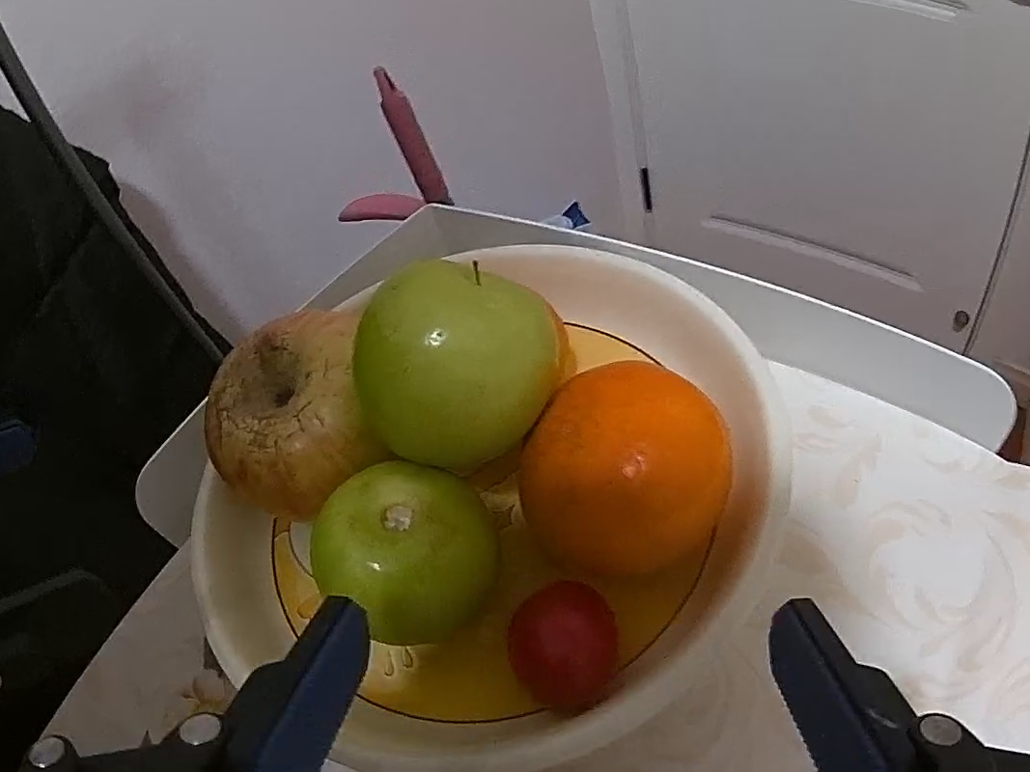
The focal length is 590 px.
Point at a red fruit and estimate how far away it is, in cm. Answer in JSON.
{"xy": [564, 645], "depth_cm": 13.8}
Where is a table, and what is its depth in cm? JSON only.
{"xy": [950, 565], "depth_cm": 15.7}
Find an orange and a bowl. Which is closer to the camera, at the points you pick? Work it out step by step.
Orange: at (626, 466), depth ≈ 14.2 cm
Bowl: at (757, 411), depth ≈ 17.0 cm
Compare the depths: 14.2 < 17.0
Closer to the camera: orange
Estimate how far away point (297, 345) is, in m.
0.169
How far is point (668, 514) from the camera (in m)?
0.142
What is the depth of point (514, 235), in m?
0.248
